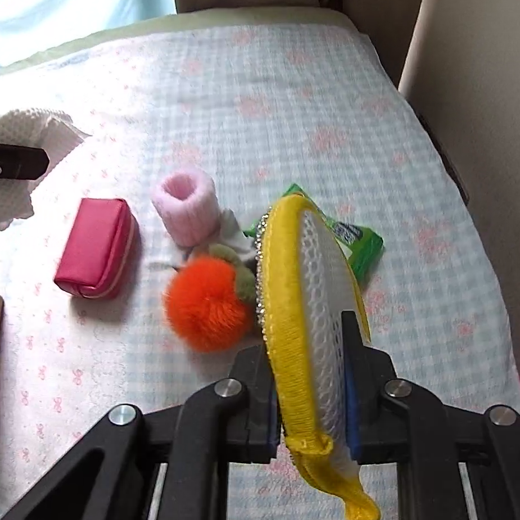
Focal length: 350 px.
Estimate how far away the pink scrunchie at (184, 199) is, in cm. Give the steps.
Real size: about 5.3 cm
Edge pixels: (162, 220), (215, 192)
Apparent size = sqrt((215 - 162)^2 + (220 - 192)^2) = 60 px
Distance = focal length * real size / apparent size = 350 * 5.3 / 60 = 30.9 cm
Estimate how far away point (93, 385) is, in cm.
24.7
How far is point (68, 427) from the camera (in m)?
0.221
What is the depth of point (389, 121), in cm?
42.7
